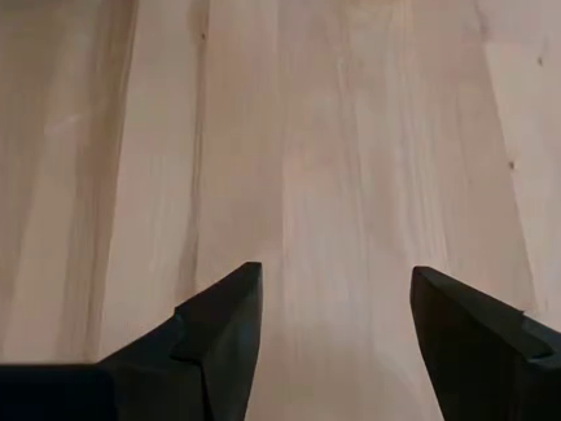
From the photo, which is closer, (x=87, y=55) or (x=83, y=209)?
(x=83, y=209)

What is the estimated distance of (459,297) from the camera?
0.082 meters

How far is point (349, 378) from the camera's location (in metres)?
0.212

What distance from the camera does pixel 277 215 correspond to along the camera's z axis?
0.780 feet

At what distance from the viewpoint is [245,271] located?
0.097 meters

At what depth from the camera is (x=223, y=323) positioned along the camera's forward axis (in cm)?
7.0

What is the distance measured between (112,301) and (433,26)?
26.7cm

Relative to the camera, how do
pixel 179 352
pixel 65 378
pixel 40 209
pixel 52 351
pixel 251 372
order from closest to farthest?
pixel 65 378, pixel 179 352, pixel 251 372, pixel 52 351, pixel 40 209

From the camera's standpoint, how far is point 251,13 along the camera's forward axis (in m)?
0.281

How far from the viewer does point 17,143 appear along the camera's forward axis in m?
0.247

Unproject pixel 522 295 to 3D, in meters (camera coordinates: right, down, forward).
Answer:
(0.134, 0.047, 0.227)

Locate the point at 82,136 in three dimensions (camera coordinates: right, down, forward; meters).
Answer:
(-0.117, -0.044, 0.249)

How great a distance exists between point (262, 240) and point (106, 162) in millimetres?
101

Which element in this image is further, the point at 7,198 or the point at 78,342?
the point at 7,198

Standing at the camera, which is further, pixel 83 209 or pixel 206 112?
pixel 206 112

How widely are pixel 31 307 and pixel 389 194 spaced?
0.202m

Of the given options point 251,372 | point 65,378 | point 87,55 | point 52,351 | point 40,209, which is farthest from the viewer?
point 87,55

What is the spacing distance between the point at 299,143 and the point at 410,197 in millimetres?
73

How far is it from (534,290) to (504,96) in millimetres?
125

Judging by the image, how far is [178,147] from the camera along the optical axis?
0.249 m

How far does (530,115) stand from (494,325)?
0.244m

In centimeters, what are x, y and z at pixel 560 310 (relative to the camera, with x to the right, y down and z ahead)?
(15.4, 5.5, 22.5)

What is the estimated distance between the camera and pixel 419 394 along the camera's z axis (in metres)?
0.210
